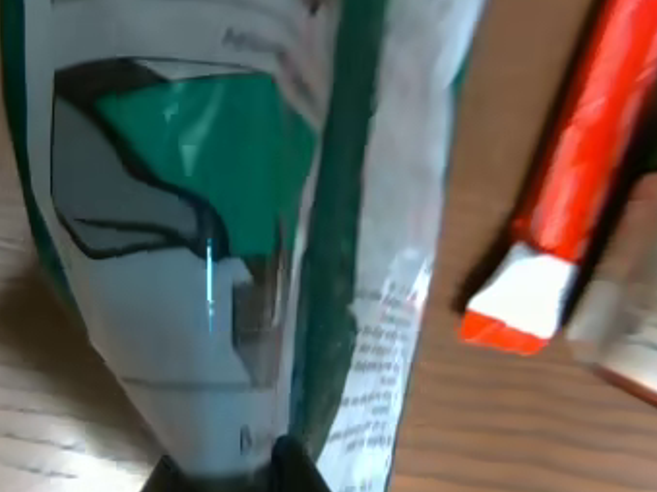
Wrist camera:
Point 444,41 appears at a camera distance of 17.5 cm.
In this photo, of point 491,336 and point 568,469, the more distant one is point 568,469.
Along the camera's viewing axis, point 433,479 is 22.4 cm out.
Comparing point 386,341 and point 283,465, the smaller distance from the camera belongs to point 283,465.
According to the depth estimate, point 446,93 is 18.3 cm from the camera.
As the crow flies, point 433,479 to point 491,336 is 5.7 cm.
